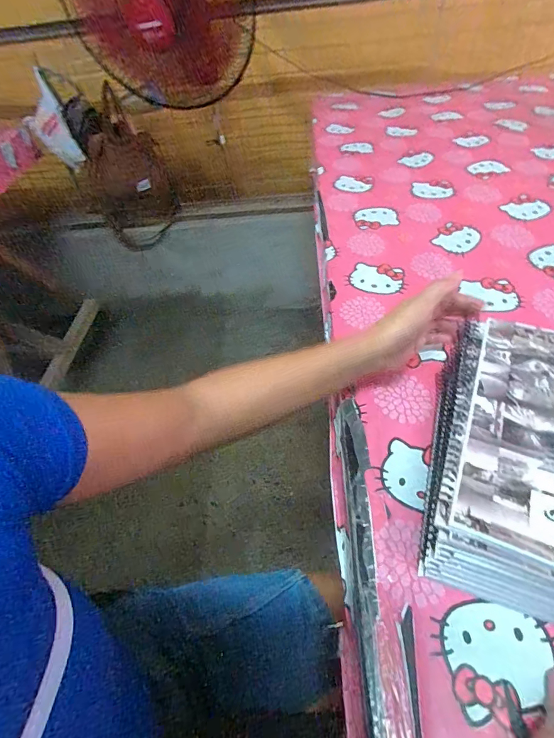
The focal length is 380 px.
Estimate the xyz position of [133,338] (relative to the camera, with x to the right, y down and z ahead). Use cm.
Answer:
(-66.0, -14.0, 176.3)

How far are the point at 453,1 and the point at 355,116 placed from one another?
0.427 meters

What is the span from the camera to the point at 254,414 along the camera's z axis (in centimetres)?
39.6

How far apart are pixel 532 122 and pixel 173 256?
4.152 ft

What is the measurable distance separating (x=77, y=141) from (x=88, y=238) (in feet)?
1.152

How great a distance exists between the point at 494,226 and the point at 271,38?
0.955 meters

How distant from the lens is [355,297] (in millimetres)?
555

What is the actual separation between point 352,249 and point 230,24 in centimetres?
92.4

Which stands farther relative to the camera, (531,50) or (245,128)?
(245,128)

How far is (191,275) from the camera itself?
1664 mm

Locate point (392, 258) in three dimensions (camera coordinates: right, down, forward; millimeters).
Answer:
(182, -174, 606)

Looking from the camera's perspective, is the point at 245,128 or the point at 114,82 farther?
the point at 245,128

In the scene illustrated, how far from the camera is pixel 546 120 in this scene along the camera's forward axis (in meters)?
0.926

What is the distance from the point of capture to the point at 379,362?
1.276 feet

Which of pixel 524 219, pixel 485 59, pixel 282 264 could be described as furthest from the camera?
pixel 282 264

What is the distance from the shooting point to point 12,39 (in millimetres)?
1115

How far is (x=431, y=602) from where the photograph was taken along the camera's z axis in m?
0.306

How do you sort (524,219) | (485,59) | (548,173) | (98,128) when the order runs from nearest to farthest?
1. (524,219)
2. (548,173)
3. (485,59)
4. (98,128)

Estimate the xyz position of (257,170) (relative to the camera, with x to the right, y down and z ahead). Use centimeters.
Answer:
(-7.7, -80.4, 155.1)

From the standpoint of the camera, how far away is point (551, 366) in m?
0.304

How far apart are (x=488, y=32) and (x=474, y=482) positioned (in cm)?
145.3

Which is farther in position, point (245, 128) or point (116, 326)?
point (116, 326)

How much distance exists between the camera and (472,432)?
274 mm
